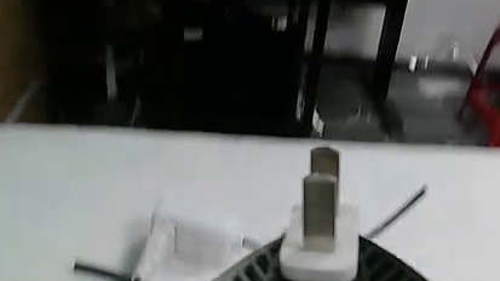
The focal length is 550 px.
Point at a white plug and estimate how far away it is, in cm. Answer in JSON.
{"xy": [319, 251], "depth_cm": 11.3}
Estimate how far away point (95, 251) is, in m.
0.328
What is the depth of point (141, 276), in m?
0.308
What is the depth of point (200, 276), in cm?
32.3
